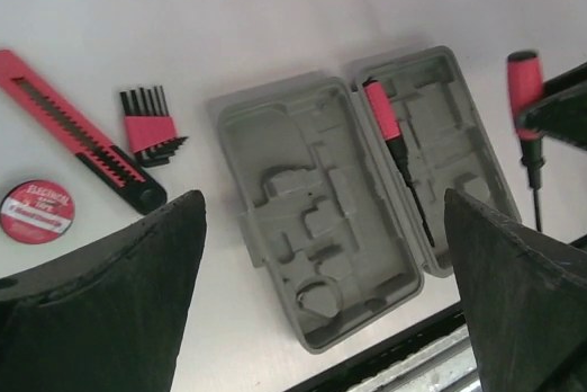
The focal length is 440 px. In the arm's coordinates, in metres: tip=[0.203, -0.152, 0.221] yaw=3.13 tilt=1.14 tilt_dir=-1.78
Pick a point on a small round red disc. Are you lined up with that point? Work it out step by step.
Small round red disc: at (38, 205)
Spot straight below the gripper: (219, 229)
Offset right in the image: about -0.122 m
Offset up in the image: about 0.014 m
Image right, in the arm's axes = (cos(yaw), sin(yaw)) = (cos(3.13), sin(3.13)) = (-1.000, 0.012)
Image up, in the arm's axes = (-sin(yaw), cos(yaw)) = (-0.012, -1.000)
Move = offset right * image right + offset up * image up = -0.122 * (-1.000, 0.012) + 0.014 * (-0.012, -1.000) = (0.122, -0.015) m
New position = tip + move = (0.203, -0.152) + (0.122, -0.015) = (0.325, -0.167) m
Length of the move = sqrt(0.122^2 + (-0.015)^2) = 0.123 m
Lined up (within 0.02 m)? 0.123 >= 0.02, so no
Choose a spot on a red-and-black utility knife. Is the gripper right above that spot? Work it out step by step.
Red-and-black utility knife: at (69, 129)
Spot straight below the gripper: (219, 229)
Offset right in the image: about -0.110 m
Offset up in the image: about 0.067 m
Image right, in the arm's axes = (cos(yaw), sin(yaw)) = (cos(3.13), sin(3.13)) = (-1.000, 0.012)
Image up, in the arm's axes = (-sin(yaw), cos(yaw)) = (-0.012, -1.000)
Move = offset right * image right + offset up * image up = -0.110 * (-1.000, 0.012) + 0.067 * (-0.012, -1.000) = (0.109, -0.068) m
New position = tip + move = (0.203, -0.152) + (0.109, -0.068) = (0.312, -0.220) m
Length of the move = sqrt(0.109^2 + (-0.068)^2) = 0.128 m
Lined up (within 0.02 m)? 0.128 >= 0.02, so no
